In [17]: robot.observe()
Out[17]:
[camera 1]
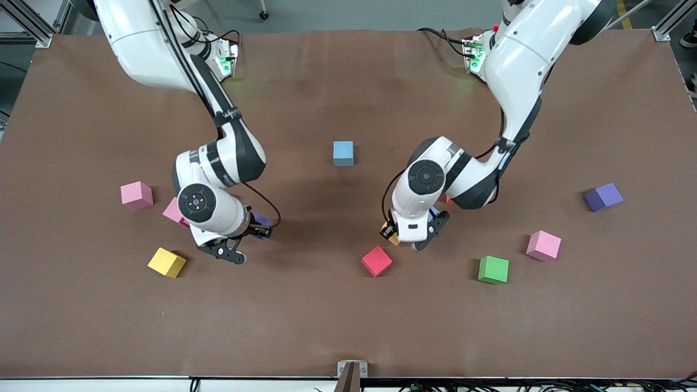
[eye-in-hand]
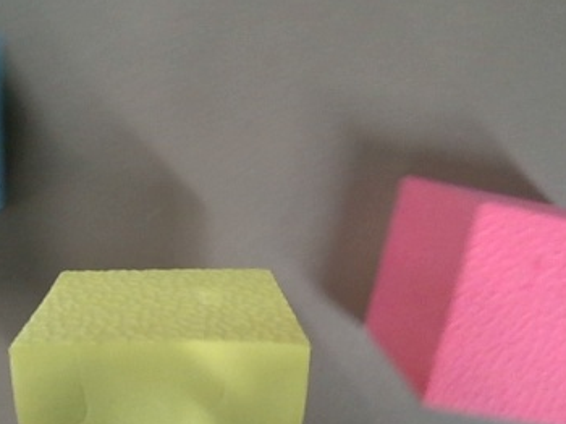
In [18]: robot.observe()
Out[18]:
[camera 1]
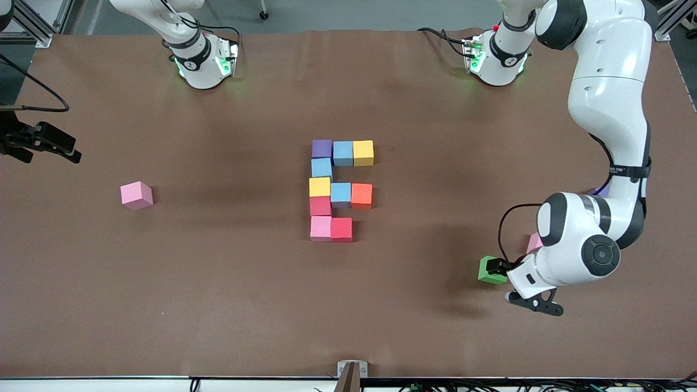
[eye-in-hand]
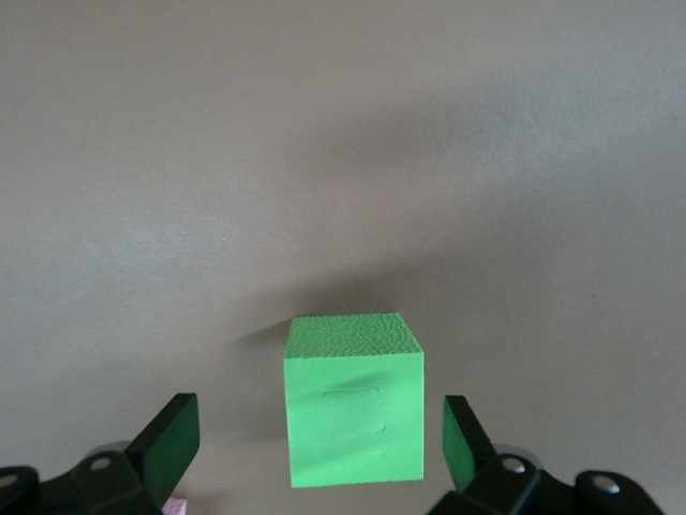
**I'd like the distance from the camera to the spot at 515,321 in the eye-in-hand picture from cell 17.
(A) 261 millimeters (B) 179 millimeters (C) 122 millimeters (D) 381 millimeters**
B

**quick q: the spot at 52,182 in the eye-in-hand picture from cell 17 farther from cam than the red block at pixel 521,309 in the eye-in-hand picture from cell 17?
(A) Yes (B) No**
A

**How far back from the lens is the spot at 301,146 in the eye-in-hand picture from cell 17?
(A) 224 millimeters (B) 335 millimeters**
A

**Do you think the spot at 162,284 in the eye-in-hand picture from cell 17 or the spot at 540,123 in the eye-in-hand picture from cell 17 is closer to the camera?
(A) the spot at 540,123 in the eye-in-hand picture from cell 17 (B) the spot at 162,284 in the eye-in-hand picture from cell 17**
B

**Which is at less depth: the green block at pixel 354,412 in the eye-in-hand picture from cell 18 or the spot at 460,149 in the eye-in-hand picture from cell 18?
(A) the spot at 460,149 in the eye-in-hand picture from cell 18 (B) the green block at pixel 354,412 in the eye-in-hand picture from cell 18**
B

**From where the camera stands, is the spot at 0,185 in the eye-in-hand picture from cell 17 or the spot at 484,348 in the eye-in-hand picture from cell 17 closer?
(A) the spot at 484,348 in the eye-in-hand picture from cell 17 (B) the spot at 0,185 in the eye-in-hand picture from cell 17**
A

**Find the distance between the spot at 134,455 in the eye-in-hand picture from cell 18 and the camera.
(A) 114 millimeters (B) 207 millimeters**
A

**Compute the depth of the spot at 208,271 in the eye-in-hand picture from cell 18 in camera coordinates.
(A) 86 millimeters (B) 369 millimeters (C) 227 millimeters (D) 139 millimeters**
C

